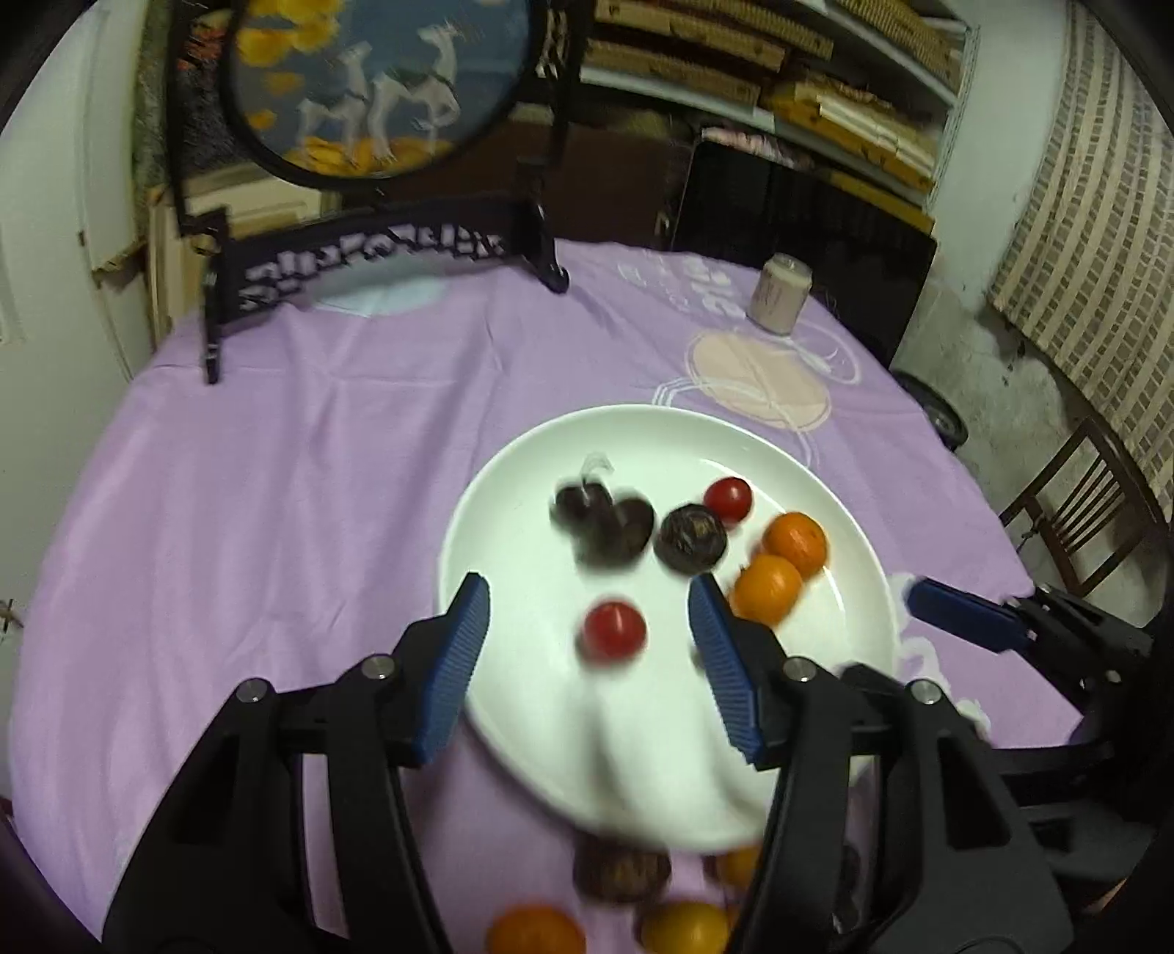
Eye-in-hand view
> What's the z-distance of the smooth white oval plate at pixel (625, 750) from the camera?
~17.2 cm
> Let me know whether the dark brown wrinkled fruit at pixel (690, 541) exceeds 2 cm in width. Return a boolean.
true
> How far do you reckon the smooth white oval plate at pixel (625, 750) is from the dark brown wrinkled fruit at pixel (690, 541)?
~11.4 cm
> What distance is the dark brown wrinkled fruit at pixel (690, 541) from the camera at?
~23.6 cm
